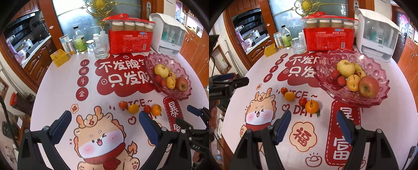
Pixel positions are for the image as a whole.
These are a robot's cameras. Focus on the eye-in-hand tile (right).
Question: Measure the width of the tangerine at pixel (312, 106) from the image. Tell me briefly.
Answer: roughly 38 millimetres

